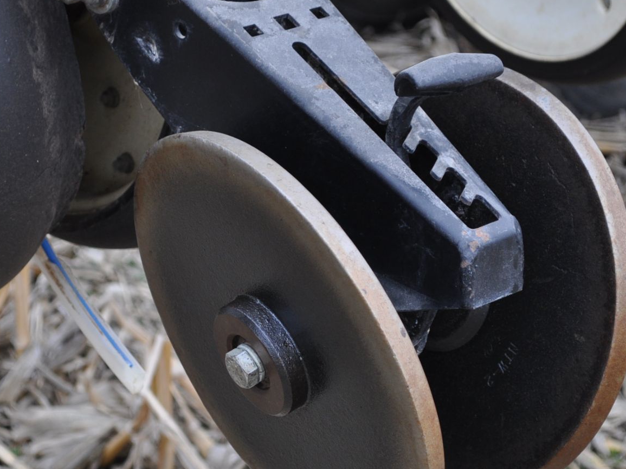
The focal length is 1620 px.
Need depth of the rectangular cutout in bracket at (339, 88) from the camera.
107.9 cm

